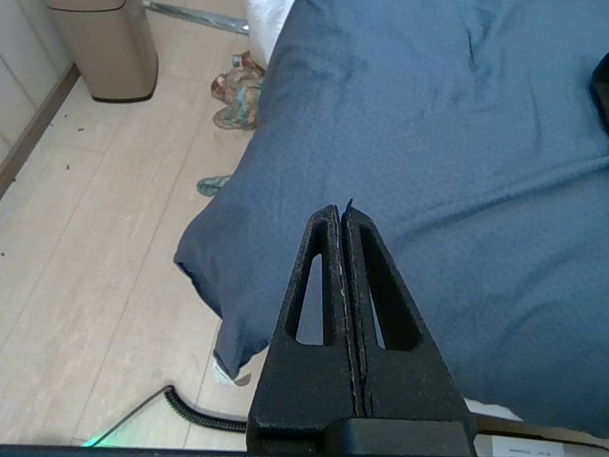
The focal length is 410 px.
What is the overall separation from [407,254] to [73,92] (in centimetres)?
119.8

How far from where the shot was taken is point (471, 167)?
365mm

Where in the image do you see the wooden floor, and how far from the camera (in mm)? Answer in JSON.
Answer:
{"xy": [54, 254], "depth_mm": 992}

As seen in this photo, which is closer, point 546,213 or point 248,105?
point 546,213

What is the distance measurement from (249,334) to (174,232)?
0.656 m

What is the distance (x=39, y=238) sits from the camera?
1007mm

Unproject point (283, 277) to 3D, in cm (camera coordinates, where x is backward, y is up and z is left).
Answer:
(-37.0, -4.5, 1.8)

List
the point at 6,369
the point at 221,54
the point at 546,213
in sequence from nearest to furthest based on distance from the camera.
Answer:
the point at 546,213
the point at 6,369
the point at 221,54

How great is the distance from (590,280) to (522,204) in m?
0.083

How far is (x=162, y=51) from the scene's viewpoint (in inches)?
49.77

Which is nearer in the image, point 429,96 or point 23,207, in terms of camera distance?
point 429,96

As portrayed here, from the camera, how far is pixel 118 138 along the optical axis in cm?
113.2

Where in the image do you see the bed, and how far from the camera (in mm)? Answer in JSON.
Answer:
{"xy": [467, 223], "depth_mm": 347}

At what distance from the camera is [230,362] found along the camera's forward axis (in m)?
0.504

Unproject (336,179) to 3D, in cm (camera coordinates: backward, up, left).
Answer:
(-35.0, 4.1, -2.7)

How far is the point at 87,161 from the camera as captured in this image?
1.100 metres

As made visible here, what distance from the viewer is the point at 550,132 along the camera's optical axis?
392mm

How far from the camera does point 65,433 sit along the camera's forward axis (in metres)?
0.837

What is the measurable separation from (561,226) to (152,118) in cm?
108.7
